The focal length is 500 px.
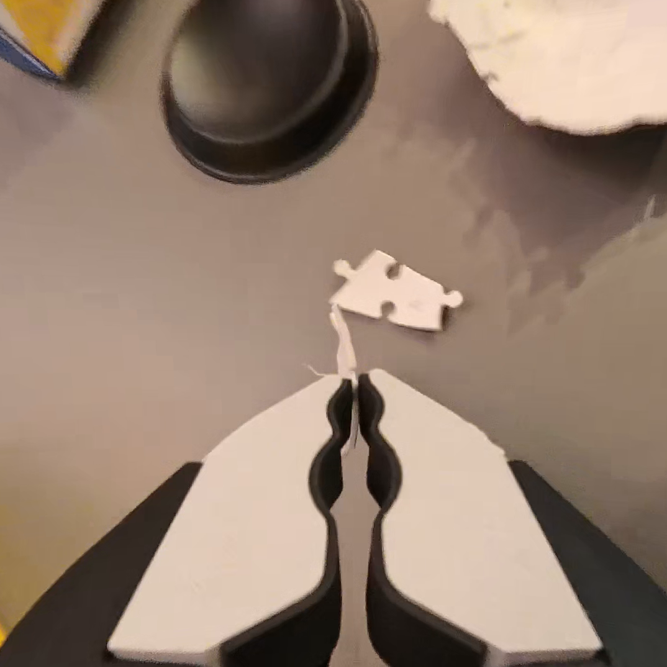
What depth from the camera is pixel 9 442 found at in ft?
0.702

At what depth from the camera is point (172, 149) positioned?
228mm

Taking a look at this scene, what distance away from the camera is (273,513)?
3.14 inches

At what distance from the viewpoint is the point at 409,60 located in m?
0.208

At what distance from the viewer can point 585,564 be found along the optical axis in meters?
0.067

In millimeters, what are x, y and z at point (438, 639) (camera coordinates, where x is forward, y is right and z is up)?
(59, 14, -40)

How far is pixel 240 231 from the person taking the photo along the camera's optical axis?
20.9cm

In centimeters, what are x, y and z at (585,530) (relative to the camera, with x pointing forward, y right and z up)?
(7.4, 4.0, -3.2)

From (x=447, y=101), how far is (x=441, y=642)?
0.188m

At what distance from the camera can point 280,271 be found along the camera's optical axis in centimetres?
20.0

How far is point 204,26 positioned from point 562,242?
6.36 inches

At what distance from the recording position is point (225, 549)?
7.3 centimetres

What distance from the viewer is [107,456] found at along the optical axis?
20.0 cm

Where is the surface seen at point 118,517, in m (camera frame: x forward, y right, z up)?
(0.191, -0.084, -0.074)

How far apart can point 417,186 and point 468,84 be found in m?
0.041
